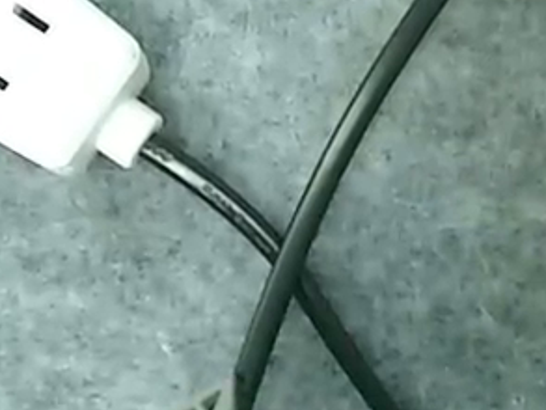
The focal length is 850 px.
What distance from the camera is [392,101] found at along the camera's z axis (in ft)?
0.44

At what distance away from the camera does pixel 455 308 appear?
0.432 feet

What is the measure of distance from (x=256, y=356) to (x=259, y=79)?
44mm

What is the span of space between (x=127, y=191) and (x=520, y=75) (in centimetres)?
6.5

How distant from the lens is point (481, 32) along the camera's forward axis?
0.444 ft

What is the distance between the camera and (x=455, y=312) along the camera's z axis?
0.13 metres

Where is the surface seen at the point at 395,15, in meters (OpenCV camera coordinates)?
(0.020, -0.030, 0.136)

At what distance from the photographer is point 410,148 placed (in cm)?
13.4

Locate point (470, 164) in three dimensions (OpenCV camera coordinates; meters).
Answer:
(0.031, -0.006, 0.134)

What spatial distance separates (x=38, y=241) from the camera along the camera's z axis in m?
0.14

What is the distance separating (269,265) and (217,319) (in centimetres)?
1.2

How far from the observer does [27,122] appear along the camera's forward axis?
0.407 ft

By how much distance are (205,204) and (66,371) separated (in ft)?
0.11

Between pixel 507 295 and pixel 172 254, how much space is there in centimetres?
5.3

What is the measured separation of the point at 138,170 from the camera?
136mm

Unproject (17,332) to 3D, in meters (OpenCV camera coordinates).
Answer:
(-0.040, 0.020, 0.134)

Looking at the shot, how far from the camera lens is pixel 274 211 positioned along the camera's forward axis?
13.4cm
